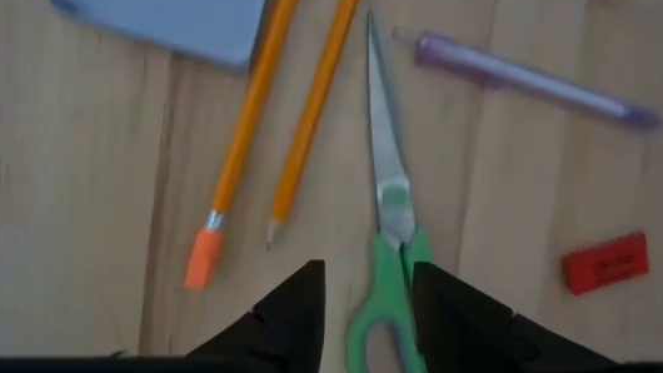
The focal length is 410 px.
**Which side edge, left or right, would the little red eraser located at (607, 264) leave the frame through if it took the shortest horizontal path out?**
Right.

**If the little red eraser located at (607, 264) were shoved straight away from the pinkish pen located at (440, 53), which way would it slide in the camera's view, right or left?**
Right.

